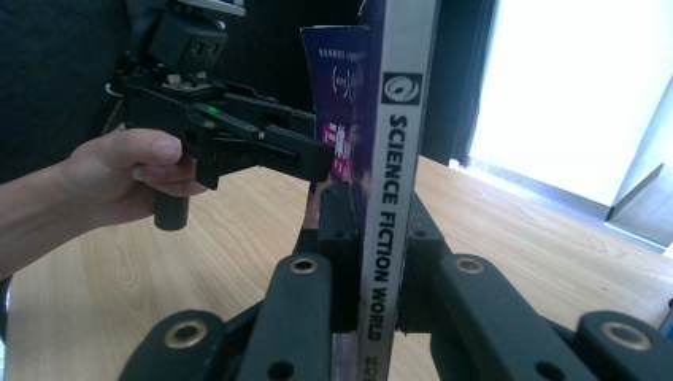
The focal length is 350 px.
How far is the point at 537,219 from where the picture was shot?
462mm

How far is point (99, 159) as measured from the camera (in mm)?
217

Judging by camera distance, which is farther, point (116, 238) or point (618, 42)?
point (618, 42)

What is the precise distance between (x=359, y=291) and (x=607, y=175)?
1.865 meters

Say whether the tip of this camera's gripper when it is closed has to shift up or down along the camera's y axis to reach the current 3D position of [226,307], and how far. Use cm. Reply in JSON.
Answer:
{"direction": "down", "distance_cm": 10.5}

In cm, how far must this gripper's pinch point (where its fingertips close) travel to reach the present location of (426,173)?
49.2

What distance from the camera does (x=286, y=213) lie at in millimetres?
472

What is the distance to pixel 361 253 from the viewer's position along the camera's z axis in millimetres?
75

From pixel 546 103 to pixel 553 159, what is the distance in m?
0.269

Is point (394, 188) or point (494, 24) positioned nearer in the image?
point (394, 188)

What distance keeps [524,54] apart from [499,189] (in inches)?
57.50

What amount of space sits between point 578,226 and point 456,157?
5.565 feet

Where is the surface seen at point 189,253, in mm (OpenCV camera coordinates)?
(-169, 73, 397)

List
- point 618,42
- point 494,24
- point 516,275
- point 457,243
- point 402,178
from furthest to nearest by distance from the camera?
1. point 494,24
2. point 618,42
3. point 457,243
4. point 516,275
5. point 402,178

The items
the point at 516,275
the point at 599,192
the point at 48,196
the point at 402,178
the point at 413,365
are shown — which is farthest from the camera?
the point at 599,192

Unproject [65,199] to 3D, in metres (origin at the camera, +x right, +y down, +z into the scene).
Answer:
(-0.186, 0.006, 0.236)

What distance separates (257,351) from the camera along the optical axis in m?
0.049

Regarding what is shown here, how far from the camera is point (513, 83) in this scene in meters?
1.740

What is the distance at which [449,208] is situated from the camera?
0.485 meters

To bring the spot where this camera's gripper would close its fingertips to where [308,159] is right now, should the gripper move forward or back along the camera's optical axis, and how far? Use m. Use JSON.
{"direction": "forward", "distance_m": 0.078}

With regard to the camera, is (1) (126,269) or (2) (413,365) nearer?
(2) (413,365)

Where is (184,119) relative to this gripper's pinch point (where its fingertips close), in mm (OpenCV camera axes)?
(-90, -44, 72)

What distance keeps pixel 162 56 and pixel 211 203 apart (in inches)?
12.23

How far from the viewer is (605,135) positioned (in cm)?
148.1

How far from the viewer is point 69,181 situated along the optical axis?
0.753ft

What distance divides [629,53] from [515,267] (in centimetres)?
152.0

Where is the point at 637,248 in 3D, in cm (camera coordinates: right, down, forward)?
(36.1, 7.0, 41.0)
